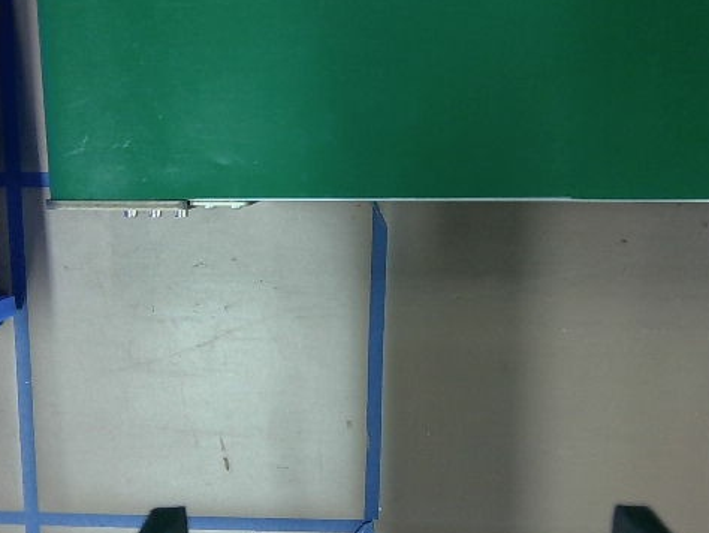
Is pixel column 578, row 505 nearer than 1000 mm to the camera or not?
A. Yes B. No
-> A
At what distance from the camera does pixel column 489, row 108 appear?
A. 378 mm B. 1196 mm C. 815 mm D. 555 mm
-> A
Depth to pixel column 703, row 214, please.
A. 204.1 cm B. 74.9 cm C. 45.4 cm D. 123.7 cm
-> C
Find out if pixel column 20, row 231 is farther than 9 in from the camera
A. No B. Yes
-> B
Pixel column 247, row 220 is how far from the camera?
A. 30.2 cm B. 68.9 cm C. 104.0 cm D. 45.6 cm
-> D
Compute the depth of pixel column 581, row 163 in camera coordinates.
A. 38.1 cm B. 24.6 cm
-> A
